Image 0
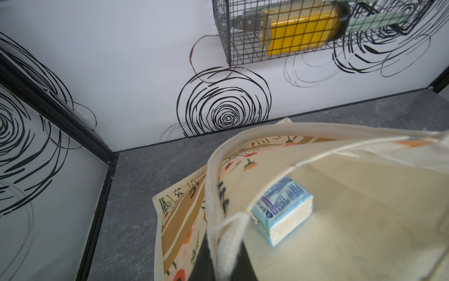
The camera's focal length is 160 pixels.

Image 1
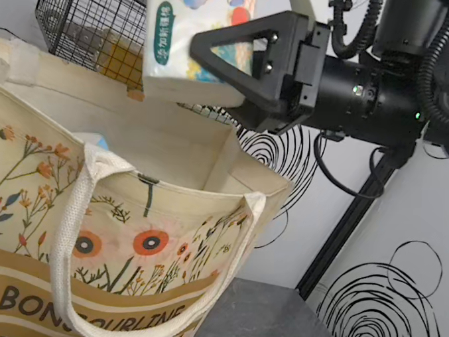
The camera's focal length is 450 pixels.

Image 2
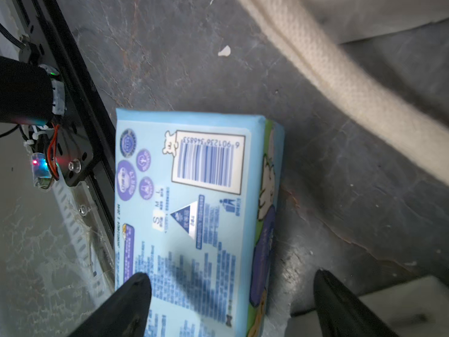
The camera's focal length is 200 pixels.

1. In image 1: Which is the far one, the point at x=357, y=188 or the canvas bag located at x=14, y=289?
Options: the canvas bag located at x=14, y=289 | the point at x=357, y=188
the point at x=357, y=188
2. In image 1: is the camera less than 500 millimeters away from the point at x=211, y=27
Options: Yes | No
Yes
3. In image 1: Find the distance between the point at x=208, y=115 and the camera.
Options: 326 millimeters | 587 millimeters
587 millimeters
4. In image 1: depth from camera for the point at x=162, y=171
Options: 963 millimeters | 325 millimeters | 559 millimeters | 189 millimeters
559 millimeters
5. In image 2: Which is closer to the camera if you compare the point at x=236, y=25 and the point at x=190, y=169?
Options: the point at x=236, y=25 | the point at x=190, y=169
the point at x=190, y=169
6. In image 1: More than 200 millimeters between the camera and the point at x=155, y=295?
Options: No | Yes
Yes
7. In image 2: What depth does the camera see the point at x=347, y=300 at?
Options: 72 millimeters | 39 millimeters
72 millimeters
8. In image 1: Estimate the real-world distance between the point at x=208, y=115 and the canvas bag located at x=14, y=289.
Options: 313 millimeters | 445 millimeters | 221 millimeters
313 millimeters
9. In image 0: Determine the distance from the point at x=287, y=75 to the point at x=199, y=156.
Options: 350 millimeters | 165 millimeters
350 millimeters
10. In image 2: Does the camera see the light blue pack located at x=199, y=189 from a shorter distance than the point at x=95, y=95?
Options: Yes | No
Yes
